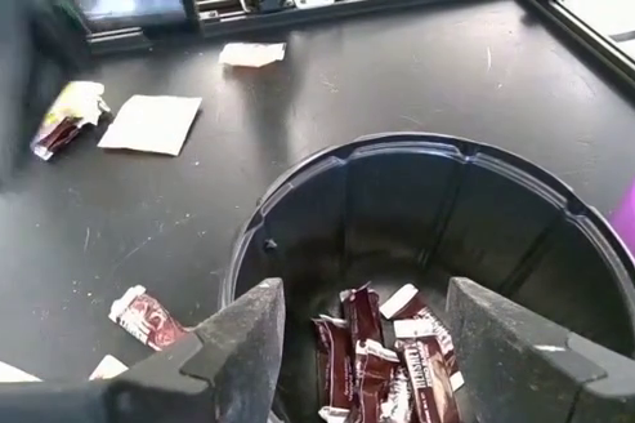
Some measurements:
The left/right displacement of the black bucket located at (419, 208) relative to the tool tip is 4.7 centimetres right.
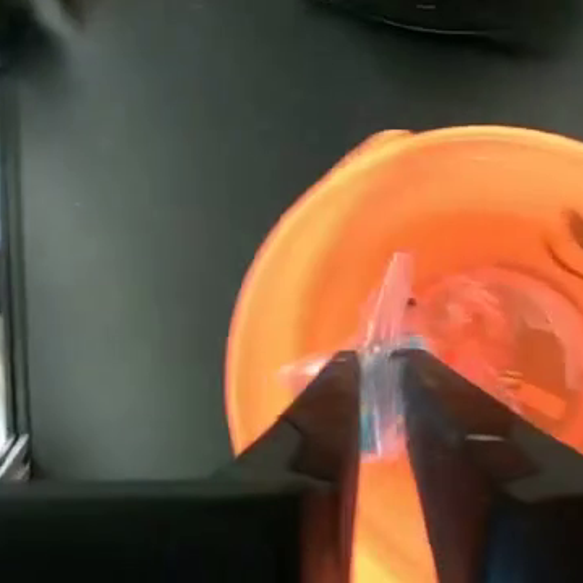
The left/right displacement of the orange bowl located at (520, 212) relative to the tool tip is 5.8 centimetres right.
